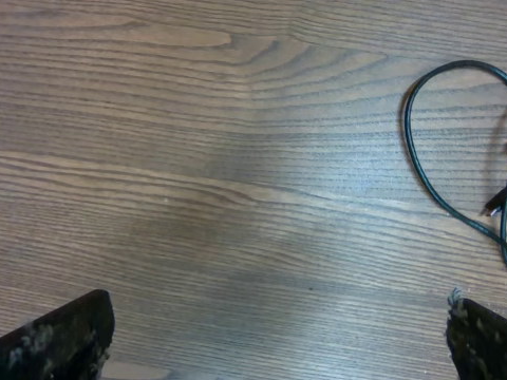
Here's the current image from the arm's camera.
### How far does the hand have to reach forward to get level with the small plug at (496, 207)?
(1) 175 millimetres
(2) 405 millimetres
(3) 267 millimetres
1

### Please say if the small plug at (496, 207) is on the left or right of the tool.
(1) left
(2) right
2

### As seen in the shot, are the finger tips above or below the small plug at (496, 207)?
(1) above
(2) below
2

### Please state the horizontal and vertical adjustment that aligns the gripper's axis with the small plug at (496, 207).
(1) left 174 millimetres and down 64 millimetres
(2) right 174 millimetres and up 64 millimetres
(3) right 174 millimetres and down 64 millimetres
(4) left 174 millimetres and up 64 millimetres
3

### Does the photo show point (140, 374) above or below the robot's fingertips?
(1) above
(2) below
2

